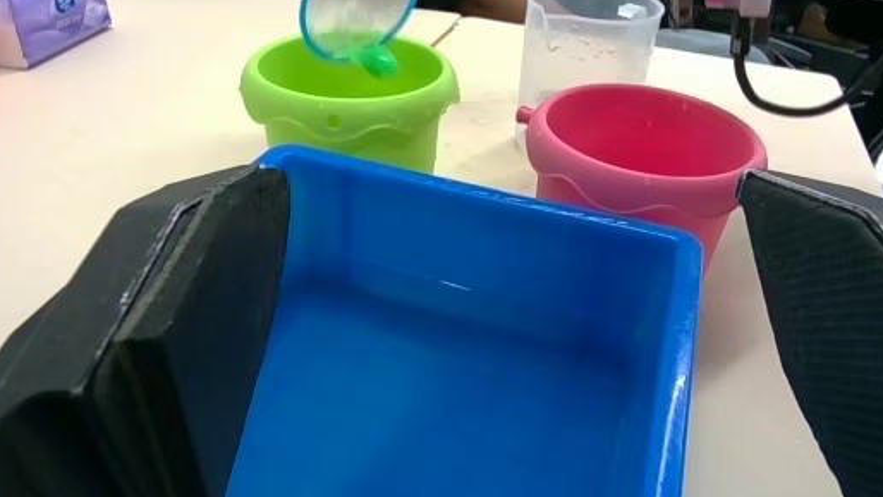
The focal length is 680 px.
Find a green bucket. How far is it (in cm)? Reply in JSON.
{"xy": [310, 100], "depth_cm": 31.6}
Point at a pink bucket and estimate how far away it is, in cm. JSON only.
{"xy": [641, 152], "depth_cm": 35.6}
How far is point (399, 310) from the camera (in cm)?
30.7
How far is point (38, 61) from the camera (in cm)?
55.7
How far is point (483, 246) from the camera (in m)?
0.284
